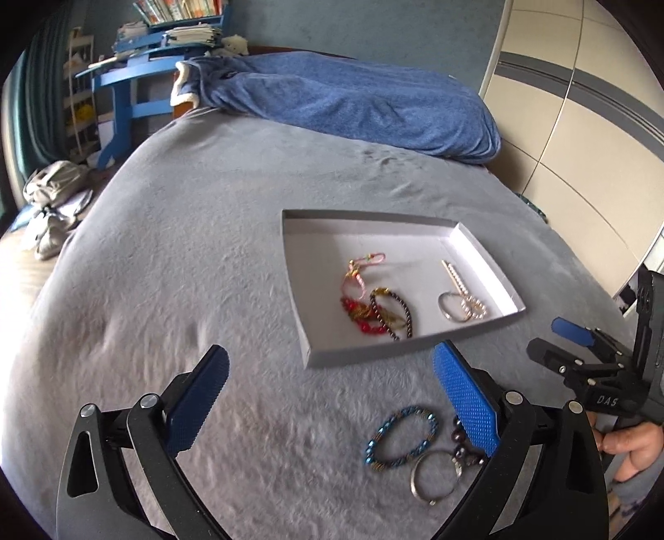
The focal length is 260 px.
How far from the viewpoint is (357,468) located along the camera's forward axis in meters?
0.149

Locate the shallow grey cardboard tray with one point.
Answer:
(296, 299)

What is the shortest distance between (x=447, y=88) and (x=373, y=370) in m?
1.251

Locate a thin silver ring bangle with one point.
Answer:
(436,474)

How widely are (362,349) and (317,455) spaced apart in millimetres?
90

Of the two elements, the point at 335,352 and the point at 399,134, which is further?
the point at 399,134

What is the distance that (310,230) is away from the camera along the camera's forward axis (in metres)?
0.327

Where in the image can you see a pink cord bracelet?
(353, 268)

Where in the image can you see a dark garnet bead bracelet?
(401, 310)

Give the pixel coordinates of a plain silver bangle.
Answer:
[450, 308]

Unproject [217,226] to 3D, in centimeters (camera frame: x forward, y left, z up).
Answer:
(31.0, 15.1, 6.4)

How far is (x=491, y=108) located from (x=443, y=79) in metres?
0.875

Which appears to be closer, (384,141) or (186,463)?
(186,463)

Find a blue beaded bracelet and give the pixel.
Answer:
(401, 434)

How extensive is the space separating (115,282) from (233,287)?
14.2cm

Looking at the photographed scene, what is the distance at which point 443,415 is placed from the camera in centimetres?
18.9

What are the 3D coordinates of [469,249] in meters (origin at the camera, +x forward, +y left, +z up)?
(0.367, -0.220, 0.041)

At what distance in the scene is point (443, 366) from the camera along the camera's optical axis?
97 millimetres

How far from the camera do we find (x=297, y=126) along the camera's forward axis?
2.560 feet

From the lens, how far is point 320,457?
0.151 meters

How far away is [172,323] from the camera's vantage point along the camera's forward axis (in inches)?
7.90

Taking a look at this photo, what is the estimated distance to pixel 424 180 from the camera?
604mm

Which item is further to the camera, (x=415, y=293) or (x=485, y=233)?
(x=485, y=233)
